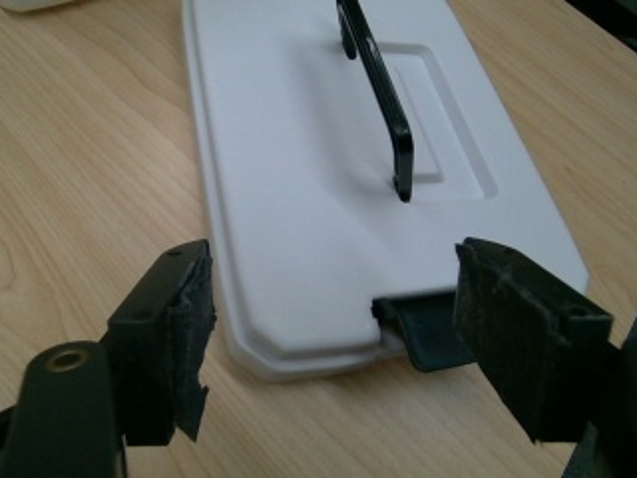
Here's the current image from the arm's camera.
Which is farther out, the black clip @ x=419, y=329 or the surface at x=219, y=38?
surface at x=219, y=38
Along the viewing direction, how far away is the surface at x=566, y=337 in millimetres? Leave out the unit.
69
